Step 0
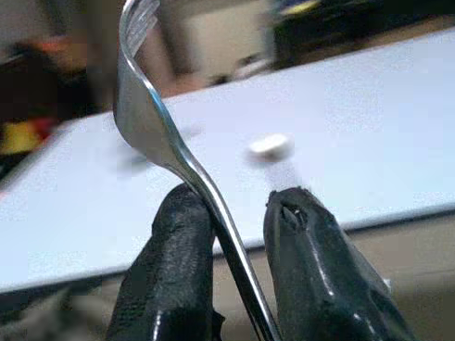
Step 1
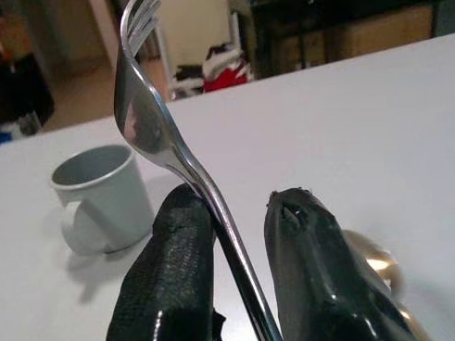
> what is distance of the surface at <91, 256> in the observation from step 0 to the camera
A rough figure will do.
Roughly 0.40m
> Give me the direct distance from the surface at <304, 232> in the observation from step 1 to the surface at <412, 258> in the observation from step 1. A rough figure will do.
Roughly 0.25m
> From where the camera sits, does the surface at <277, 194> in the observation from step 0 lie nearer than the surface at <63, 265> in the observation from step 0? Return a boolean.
True
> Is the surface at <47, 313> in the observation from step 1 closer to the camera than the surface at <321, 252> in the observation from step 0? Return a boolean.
False
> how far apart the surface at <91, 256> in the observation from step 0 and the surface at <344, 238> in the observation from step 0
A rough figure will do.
Roughly 0.38m
